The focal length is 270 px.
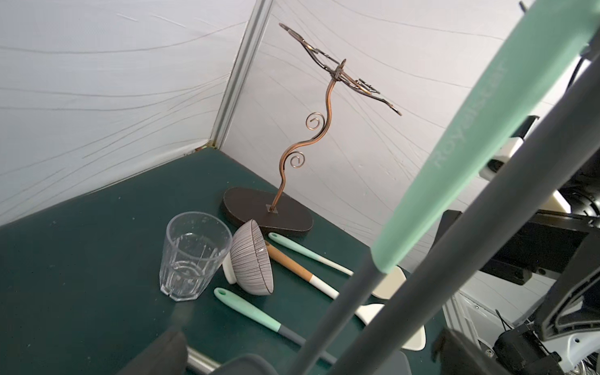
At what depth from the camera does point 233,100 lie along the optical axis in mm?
699

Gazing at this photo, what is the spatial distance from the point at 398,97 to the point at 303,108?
227mm

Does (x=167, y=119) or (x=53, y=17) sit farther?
(x=167, y=119)

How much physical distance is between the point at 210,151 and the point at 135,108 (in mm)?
258

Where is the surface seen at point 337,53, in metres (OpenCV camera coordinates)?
(0.088, -0.290, 0.626)

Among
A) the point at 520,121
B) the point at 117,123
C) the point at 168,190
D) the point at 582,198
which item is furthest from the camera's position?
the point at 168,190

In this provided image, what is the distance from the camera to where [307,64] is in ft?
2.116

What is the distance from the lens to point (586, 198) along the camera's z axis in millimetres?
234

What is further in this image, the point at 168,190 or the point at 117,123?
the point at 168,190

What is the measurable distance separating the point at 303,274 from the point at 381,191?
0.327 meters

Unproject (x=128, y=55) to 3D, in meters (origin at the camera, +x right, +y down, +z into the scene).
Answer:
(-0.241, -0.174, 0.394)

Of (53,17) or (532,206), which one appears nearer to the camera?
(532,206)

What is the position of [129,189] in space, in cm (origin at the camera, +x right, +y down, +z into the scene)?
(-29.3, 0.3, 48.3)

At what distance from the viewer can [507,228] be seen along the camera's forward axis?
102 millimetres

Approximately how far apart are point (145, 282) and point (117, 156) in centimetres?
22.3

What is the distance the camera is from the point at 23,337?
0.890 ft

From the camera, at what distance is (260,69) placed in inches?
26.50

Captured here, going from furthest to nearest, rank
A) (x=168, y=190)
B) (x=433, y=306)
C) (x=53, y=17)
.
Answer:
(x=168, y=190) → (x=53, y=17) → (x=433, y=306)

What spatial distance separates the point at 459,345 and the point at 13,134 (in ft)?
1.468

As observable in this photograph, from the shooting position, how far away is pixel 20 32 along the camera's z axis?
27.6 centimetres

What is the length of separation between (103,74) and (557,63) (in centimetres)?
46.4

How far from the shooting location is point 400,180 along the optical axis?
0.686 meters

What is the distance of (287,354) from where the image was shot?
37.6cm
